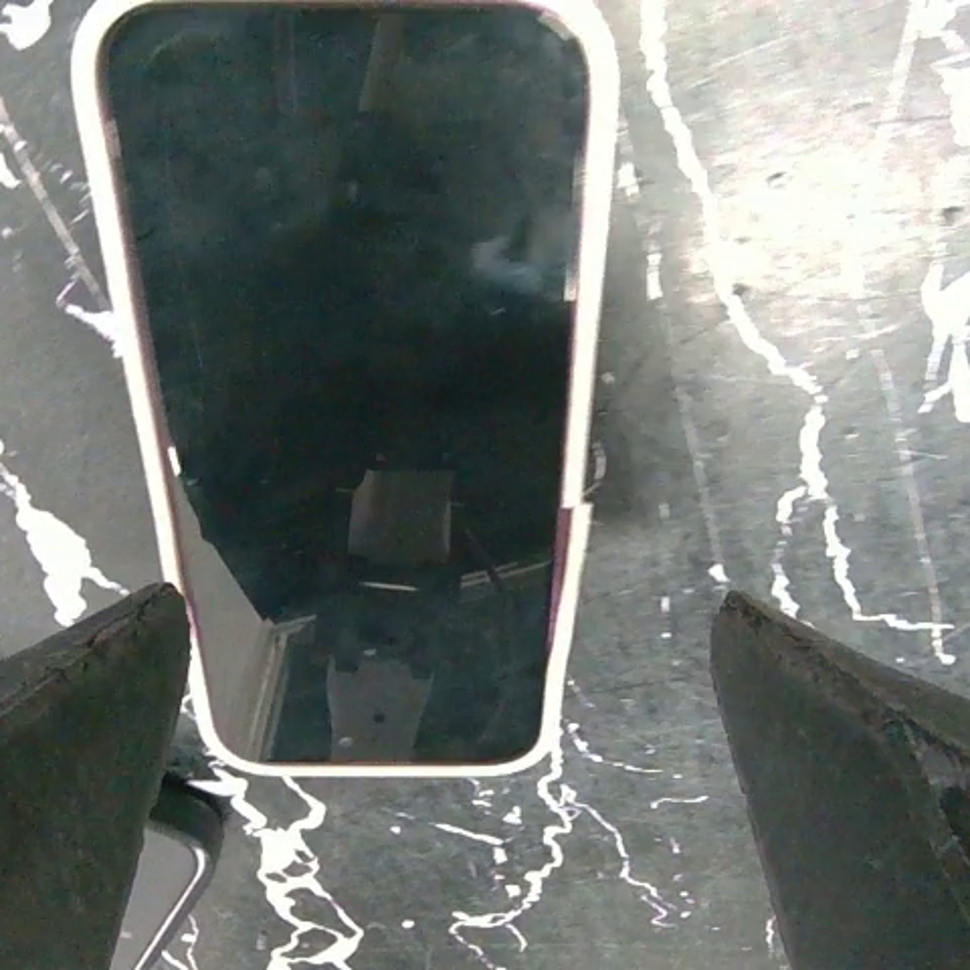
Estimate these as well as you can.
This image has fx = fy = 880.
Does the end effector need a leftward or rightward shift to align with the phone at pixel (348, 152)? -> Left.
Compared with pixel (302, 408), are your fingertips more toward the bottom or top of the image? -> Bottom.
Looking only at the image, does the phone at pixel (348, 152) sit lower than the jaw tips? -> No.
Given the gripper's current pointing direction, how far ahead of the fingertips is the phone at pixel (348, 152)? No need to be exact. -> 4 cm.
